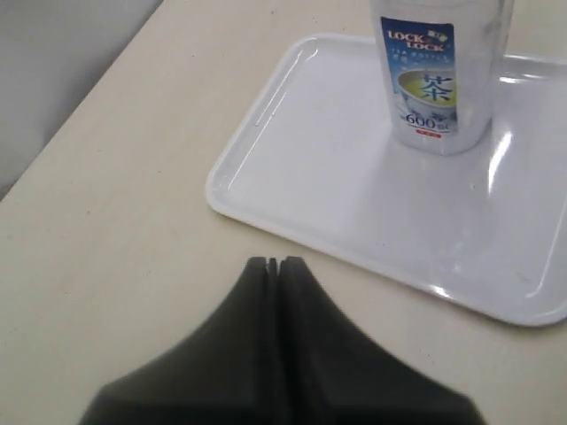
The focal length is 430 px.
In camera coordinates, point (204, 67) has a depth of 44.7 centimeters.
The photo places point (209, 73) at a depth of 43.9 centimeters.
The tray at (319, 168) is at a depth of 33.3 centimeters.
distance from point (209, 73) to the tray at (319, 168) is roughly 17.9 centimeters
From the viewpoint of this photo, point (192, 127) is 40.7 centimeters away.
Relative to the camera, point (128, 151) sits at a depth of 41.9 centimeters.
